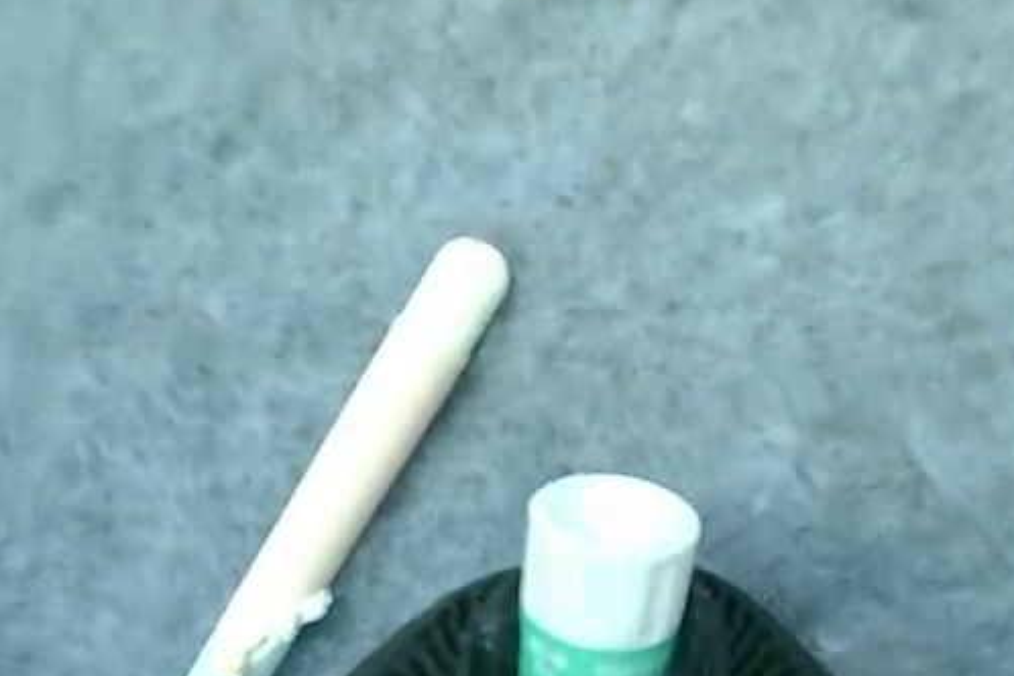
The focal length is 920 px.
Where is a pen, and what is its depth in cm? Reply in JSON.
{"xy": [353, 516], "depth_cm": 14.5}
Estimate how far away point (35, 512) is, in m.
0.165
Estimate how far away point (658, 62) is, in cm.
12.9
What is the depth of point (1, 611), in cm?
17.2
